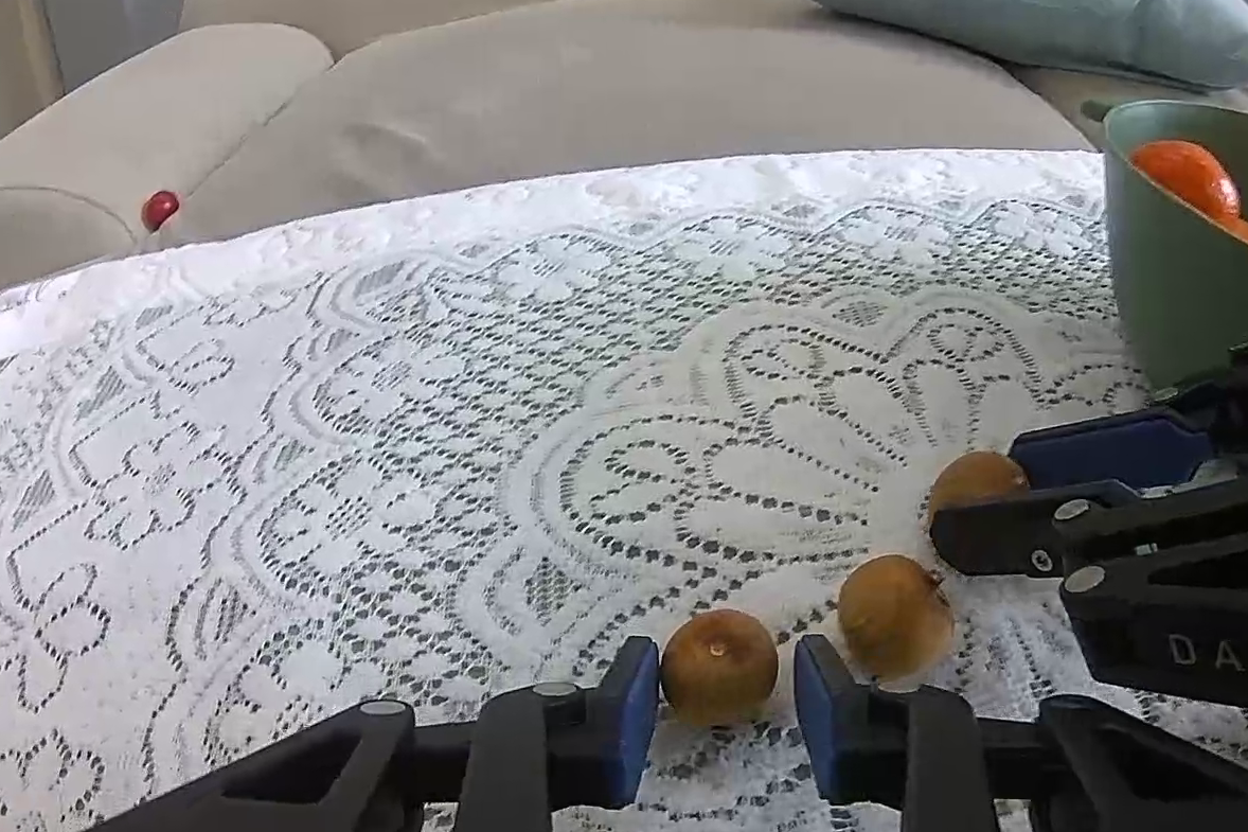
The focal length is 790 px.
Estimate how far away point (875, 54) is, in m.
0.578
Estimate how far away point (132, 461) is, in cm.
24.0
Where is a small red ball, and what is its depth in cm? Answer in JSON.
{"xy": [163, 201], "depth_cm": 49.0}
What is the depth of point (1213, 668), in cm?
9.2
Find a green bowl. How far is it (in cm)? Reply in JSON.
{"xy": [1193, 293], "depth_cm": 19.2}
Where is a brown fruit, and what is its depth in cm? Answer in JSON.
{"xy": [723, 656], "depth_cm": 14.9}
